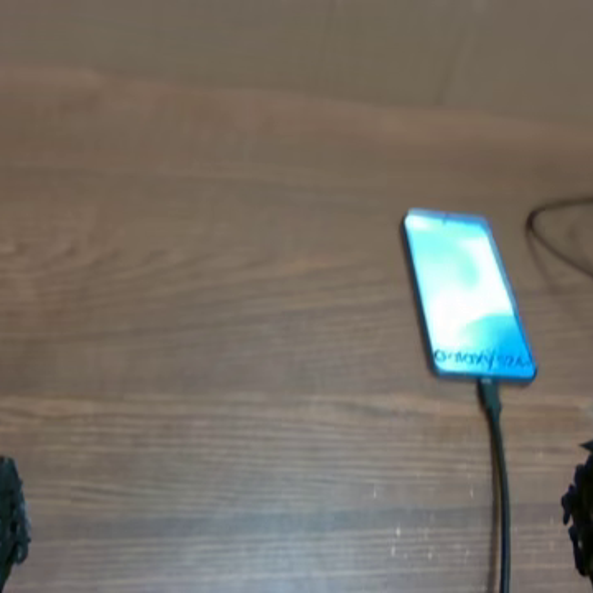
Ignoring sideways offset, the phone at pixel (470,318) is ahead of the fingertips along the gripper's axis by 27.0 centimeters.
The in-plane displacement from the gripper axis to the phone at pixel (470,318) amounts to 13.5 centimeters right and 11.2 centimeters down.
